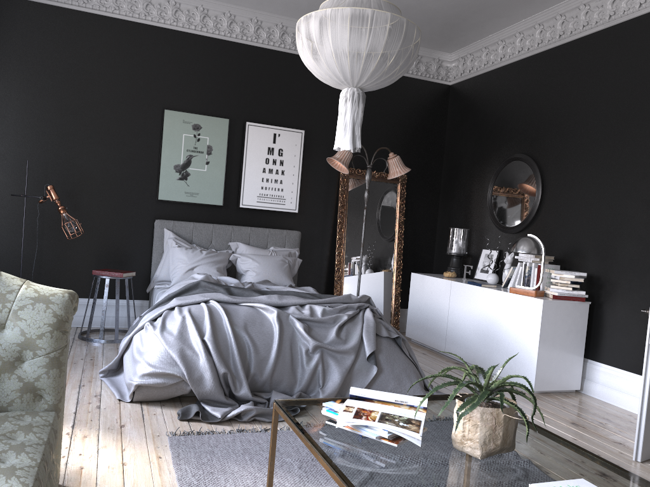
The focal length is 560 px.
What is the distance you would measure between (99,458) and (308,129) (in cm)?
508

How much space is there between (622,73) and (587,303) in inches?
85.4

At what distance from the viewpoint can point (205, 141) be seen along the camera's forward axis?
6744mm

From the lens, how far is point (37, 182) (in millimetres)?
6187

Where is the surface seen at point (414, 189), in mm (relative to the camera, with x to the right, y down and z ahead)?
(1254, -906, 7857)

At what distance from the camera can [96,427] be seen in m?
3.51

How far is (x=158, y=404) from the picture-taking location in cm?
402

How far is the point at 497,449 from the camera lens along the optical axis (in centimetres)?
205

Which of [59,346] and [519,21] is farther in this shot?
[519,21]

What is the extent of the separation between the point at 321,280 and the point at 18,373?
201 inches

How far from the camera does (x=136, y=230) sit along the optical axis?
21.6 feet

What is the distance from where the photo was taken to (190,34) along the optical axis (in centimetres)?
664

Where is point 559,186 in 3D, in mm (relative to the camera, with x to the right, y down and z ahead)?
(2452, -712, 5884)

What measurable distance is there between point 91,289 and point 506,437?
492 centimetres

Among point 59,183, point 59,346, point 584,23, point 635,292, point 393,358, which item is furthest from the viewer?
point 59,183

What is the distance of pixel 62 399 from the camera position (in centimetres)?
266

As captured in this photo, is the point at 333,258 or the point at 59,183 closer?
the point at 59,183

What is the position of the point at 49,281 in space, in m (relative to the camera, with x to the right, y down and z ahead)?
(-3.08, 0.30, 6.30)

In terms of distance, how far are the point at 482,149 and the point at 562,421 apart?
3800 mm

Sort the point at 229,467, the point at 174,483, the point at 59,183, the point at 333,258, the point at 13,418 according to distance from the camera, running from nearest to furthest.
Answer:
the point at 13,418 < the point at 174,483 < the point at 229,467 < the point at 59,183 < the point at 333,258

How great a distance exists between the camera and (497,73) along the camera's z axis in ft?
22.8

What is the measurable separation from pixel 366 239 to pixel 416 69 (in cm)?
243
